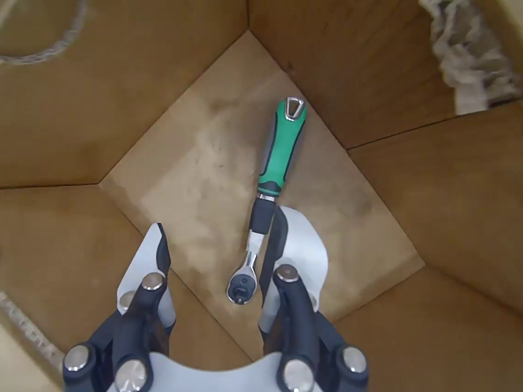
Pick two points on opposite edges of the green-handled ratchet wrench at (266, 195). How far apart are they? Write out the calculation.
Physical span ≈ 20.5 cm
Edge pixels: (236, 303), (295, 97)
Apparent span = √((295 − 236)² + (303 − 97)²) = 214 px
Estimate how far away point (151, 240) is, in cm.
10.4
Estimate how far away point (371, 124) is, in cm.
14.8
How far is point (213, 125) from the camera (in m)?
0.22
